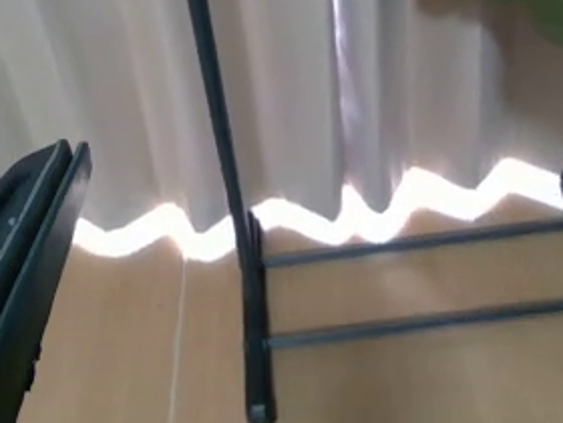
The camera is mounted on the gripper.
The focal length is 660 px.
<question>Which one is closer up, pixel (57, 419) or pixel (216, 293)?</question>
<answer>pixel (57, 419)</answer>
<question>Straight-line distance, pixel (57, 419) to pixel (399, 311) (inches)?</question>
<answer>roughly 20.4 in</answer>
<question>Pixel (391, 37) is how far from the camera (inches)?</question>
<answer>roughly 37.1 in</answer>
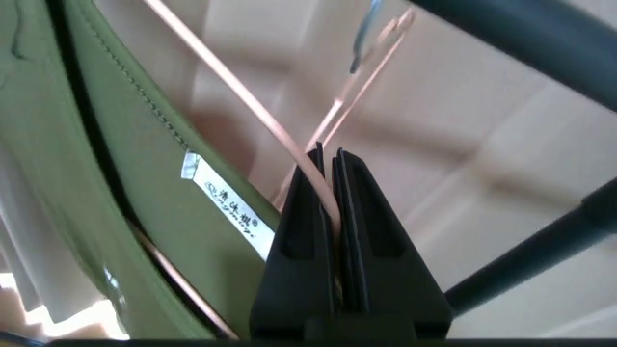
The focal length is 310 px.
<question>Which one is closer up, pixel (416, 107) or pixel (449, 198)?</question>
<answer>pixel (416, 107)</answer>
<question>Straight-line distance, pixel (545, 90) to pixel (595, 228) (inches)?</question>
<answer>roughly 7.5 in</answer>
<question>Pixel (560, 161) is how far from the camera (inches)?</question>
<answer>roughly 14.9 in</answer>
